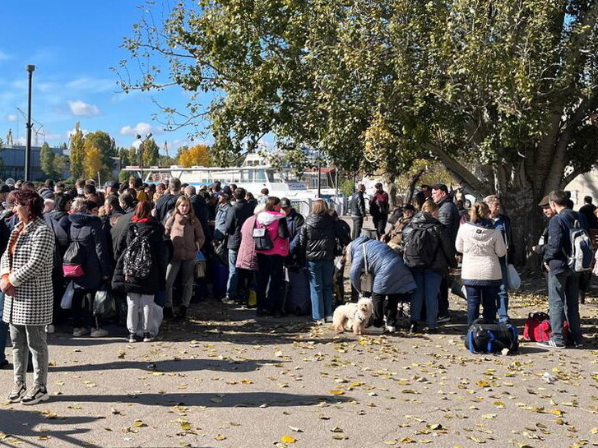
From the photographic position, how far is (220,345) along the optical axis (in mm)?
9994

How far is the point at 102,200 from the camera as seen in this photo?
13.3m

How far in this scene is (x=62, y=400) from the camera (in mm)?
7144

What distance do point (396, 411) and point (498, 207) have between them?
5753 mm

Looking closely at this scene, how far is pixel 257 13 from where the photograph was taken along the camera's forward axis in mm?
15277

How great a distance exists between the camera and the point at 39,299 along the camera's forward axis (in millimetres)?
6800

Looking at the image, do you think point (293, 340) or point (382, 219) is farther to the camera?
point (382, 219)

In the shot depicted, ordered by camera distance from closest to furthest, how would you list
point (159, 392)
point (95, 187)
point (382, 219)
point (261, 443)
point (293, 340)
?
1. point (261, 443)
2. point (159, 392)
3. point (293, 340)
4. point (95, 187)
5. point (382, 219)

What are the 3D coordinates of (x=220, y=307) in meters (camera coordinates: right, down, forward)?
(-1.30, 1.40, 13.05)

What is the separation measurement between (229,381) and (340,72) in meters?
7.50

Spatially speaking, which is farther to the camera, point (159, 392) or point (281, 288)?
point (281, 288)

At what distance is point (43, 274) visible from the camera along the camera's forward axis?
6.89 meters

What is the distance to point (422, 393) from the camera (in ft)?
25.8

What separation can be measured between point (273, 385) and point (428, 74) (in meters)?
7.80

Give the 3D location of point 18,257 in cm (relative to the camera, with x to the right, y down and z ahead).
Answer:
(-252, 30, 688)

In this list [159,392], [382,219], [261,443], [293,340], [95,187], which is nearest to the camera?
[261,443]

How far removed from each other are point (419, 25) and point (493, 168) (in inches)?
186

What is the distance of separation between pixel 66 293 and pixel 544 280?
33.0ft

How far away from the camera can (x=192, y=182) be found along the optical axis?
52.0m

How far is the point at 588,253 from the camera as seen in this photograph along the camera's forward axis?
9756mm

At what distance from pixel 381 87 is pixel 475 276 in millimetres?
4668

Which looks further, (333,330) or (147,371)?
(333,330)

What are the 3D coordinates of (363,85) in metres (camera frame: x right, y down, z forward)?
(1.13, -2.47, 14.35)
